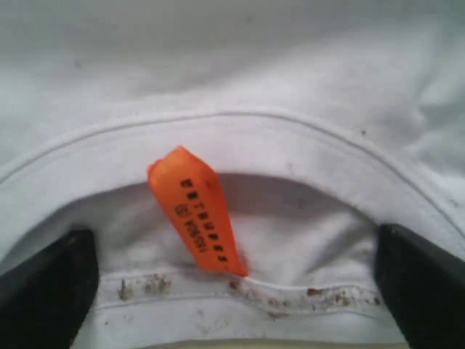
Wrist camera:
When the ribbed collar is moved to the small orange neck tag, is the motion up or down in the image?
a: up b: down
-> b
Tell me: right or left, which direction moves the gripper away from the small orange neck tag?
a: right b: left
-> a
